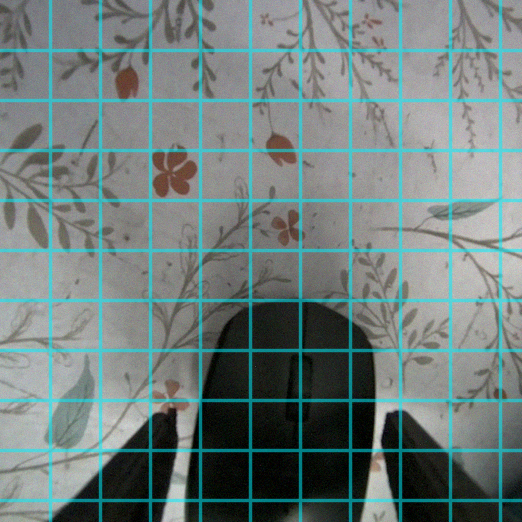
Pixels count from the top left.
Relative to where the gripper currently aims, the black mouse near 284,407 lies 0.2 centimeters to the right and 1.2 centimeters up.
